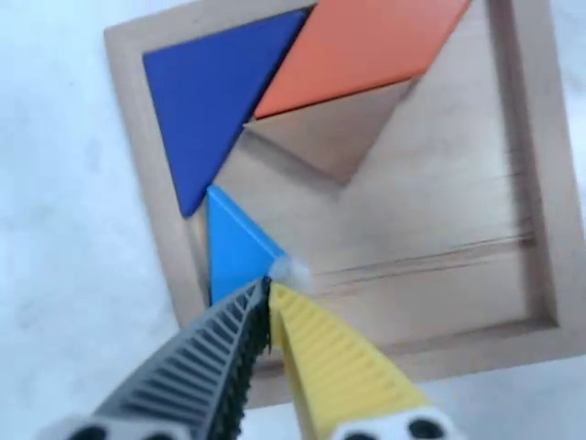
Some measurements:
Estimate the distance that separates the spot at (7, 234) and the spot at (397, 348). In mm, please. 132 mm
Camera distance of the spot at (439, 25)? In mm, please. 110 mm
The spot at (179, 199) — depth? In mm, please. 124 mm
